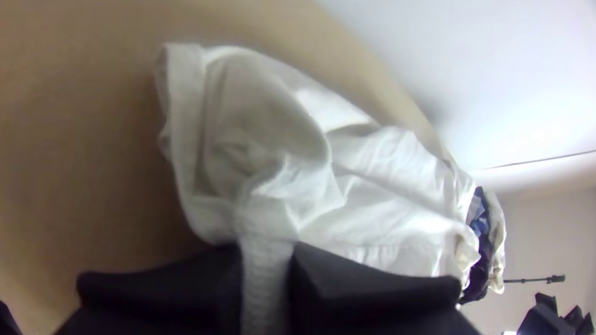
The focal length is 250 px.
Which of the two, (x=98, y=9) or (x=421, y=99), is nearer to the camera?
(x=98, y=9)

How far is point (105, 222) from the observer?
3.21 inches

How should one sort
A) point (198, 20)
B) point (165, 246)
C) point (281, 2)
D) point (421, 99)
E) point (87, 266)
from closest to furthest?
point (87, 266) → point (165, 246) → point (198, 20) → point (281, 2) → point (421, 99)

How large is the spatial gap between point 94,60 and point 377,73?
0.286m

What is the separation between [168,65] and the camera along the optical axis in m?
0.095

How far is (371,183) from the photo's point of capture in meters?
0.195

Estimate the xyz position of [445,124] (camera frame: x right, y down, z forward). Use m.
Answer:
(0.444, -0.129, 0.653)

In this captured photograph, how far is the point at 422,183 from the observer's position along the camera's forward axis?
275 millimetres

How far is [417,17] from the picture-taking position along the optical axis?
321 mm

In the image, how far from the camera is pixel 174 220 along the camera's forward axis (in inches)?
4.11

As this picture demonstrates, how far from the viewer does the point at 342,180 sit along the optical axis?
0.555 ft

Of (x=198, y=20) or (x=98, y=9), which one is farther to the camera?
(x=198, y=20)

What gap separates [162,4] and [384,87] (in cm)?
26.0

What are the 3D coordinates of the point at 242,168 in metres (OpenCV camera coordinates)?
(-0.024, 0.000, 0.106)

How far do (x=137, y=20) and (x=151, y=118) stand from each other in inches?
2.37

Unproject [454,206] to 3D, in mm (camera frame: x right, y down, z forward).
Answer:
(260, 60, 354)

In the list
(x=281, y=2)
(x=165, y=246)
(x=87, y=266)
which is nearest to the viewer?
(x=87, y=266)

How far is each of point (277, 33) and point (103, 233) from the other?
6.76 inches

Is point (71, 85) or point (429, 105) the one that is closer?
point (71, 85)

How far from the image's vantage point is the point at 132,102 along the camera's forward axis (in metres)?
0.096

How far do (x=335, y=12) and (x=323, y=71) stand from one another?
0.712ft

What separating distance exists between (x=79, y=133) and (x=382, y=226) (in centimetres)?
20.9

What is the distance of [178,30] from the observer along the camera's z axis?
0.116m
